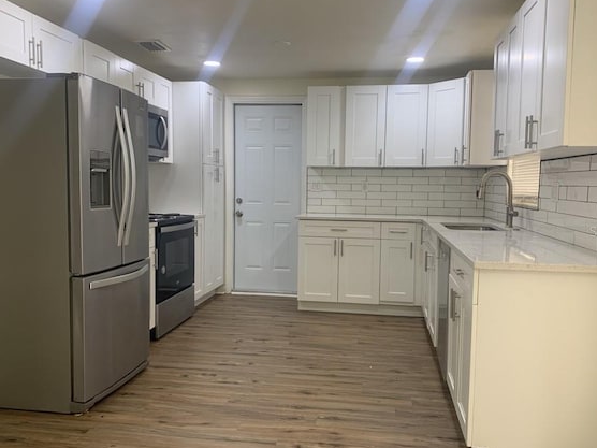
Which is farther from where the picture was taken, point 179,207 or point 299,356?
point 179,207

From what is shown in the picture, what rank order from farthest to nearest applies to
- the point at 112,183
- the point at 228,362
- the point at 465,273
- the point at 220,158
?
the point at 220,158 > the point at 228,362 > the point at 112,183 > the point at 465,273

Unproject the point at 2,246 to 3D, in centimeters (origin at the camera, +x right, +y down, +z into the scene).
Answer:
(-153, 12, 264)

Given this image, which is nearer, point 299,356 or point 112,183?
point 112,183

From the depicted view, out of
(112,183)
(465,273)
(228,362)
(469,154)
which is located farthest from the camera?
(469,154)

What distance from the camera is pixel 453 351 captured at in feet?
8.41

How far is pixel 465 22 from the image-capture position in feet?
11.1

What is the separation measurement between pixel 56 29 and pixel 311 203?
9.72 ft

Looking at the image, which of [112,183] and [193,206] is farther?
[193,206]

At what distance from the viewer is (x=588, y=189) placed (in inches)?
97.0

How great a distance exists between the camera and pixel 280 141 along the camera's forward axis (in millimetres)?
5542

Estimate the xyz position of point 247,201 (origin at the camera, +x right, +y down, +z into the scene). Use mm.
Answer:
(-570, -252, 5643)

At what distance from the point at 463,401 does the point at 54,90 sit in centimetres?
247

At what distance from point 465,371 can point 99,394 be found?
1.93 meters

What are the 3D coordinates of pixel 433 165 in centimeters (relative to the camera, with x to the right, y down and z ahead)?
(130, -56, 483)

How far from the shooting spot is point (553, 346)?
202 centimetres

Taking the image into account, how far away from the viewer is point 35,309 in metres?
2.64

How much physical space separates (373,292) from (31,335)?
2963mm

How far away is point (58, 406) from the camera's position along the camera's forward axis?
8.70 feet

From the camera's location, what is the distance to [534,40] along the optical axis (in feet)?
7.84

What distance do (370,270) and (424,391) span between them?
1.84 metres

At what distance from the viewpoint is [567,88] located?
6.45ft

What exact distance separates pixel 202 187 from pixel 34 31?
6.85 ft
